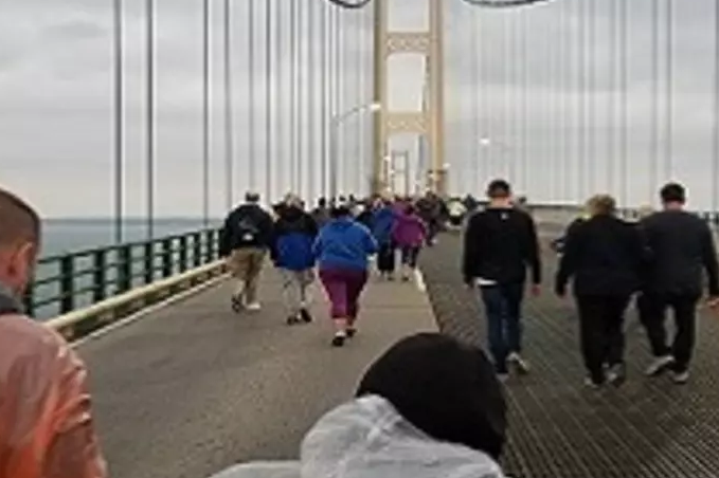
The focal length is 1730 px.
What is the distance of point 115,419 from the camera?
439 inches

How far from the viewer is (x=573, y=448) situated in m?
9.86

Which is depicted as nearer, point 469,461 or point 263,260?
point 469,461

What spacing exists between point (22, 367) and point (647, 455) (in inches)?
281

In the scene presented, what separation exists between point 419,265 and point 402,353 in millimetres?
33108

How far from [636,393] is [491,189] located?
196 cm

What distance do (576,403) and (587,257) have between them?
1162mm

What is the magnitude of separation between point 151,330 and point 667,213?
7.19 m

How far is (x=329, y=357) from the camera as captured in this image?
50.6 ft

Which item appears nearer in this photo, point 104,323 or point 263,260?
point 104,323

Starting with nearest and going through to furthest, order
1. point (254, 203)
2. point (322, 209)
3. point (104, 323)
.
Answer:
point (104, 323)
point (254, 203)
point (322, 209)

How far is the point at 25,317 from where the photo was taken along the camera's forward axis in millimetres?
2991

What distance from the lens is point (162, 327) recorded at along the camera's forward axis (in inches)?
748

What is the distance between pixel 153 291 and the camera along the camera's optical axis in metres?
22.4

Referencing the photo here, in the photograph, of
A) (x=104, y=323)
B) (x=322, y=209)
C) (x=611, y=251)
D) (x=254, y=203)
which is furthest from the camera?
(x=322, y=209)

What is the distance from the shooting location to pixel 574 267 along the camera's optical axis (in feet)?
41.4

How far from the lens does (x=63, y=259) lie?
16755mm

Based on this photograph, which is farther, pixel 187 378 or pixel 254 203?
pixel 254 203

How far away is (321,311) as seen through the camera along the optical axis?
2198cm

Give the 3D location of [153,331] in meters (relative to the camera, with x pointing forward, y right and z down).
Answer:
(18.37, -2.19, 0.98)

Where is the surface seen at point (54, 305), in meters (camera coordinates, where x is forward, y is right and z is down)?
(17.29, -3.05, 0.66)

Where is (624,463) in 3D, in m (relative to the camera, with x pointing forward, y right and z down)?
(9.31, 1.41, 1.20)

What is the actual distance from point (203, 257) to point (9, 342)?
2816 cm
